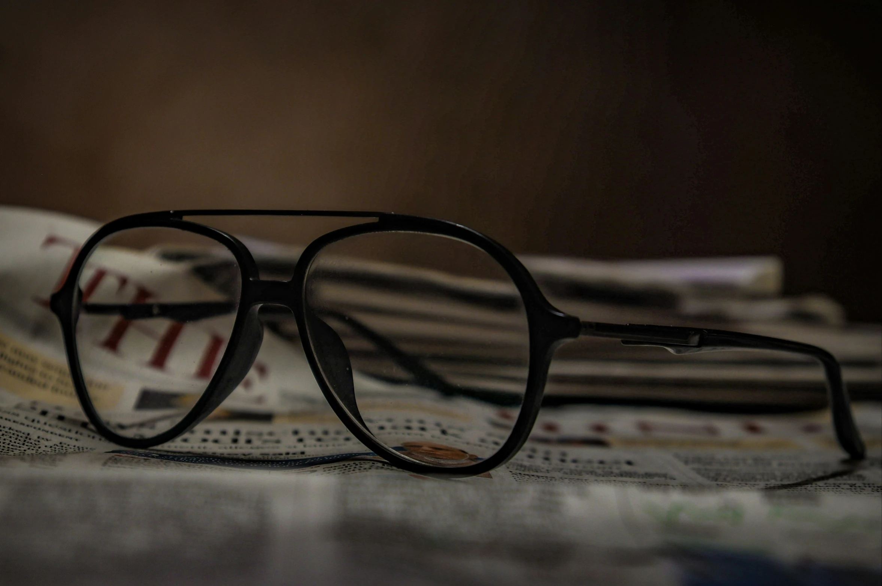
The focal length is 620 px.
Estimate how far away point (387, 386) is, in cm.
14.7
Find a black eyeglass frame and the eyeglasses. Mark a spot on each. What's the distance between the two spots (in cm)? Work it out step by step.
Black eyeglass frame: at (291, 296), depth ≈ 14.1 cm
Eyeglasses: at (359, 333), depth ≈ 15.1 cm
Offset across the image ≈ 1.7 cm
Depth offset = 15.1 − 14.1 = 1.0 cm
Distance = √(offset across the image² + depth offset²) = √(1.7² + 1.0²) = 2.0 cm
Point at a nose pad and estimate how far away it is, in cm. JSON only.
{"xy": [333, 362], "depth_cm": 14.4}
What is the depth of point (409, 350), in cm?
15.2
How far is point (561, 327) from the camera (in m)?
0.127
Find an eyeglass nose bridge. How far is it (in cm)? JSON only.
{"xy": [270, 293], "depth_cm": 14.1}
